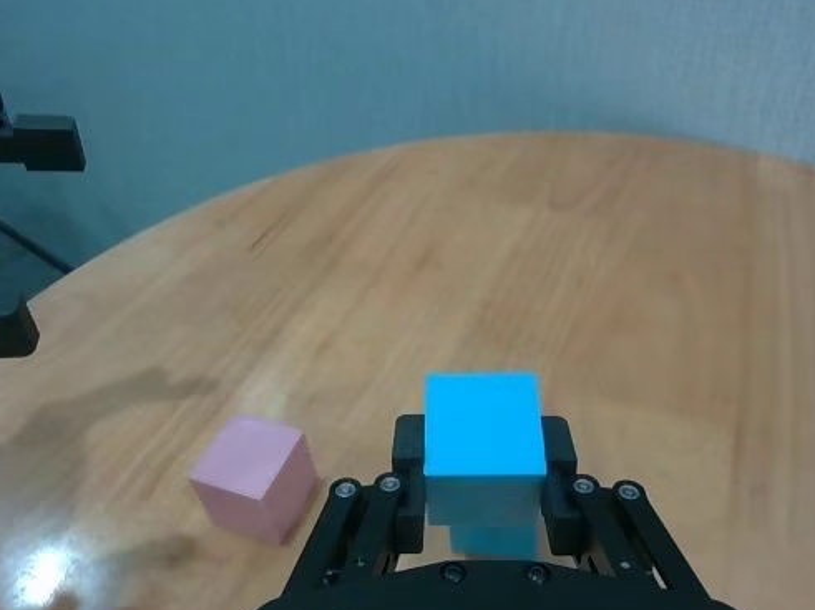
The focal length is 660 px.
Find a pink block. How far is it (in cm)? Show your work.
Location: (256, 473)
Edge pixels: (229, 528), (281, 424)
Span in the image = √((281 - 229)² + (528 - 424)²) = 116 px
Physical span ≈ 4.2 cm
Depth = focal length · physical span / span in the image = 660 · 4.2 / 116 = 23.9 cm
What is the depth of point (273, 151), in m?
0.775
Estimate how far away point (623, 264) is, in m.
0.347
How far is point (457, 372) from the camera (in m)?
0.295
